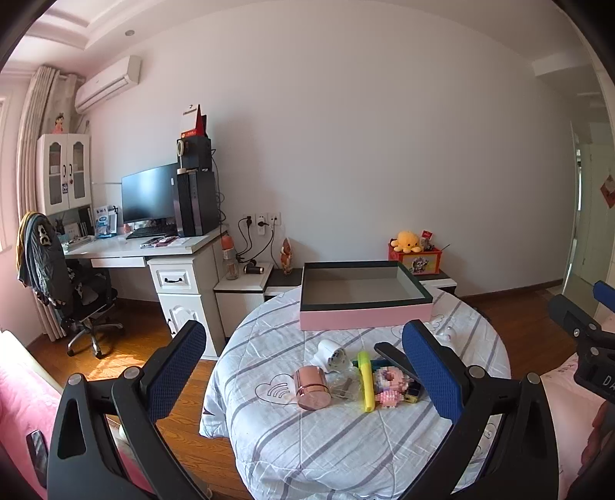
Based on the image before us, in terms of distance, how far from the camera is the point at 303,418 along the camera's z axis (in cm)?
26.0

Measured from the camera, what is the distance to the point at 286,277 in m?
1.503

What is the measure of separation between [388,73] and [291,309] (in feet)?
5.483

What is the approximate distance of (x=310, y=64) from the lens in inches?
48.69

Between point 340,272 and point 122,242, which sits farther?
point 122,242

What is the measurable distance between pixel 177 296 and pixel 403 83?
2.002 m

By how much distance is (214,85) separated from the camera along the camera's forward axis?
1.293 metres

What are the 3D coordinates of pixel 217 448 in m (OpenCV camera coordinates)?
(-0.368, 0.853, 0.723)

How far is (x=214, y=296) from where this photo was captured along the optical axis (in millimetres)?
1299

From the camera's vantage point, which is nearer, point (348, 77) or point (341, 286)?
point (341, 286)

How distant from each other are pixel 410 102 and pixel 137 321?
2.736 m

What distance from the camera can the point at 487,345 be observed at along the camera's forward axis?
0.328 meters

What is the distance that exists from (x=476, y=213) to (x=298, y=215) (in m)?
1.407

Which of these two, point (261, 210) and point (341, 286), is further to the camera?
point (261, 210)

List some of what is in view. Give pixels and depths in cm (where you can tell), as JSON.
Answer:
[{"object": "white round plug adapter", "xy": [331, 354], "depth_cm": 32.8}, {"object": "clear glass bottle", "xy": [344, 383]}, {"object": "yellow plush octopus", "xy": [408, 242], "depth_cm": 136.9}, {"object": "pink brick-built toy", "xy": [390, 385], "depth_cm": 27.9}, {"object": "yellow highlighter", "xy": [366, 381], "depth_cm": 29.2}]

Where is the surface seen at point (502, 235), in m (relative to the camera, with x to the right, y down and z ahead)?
(1.744, -0.150, 1.508)

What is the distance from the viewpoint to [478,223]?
149.6 cm

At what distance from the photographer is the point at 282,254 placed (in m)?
1.511
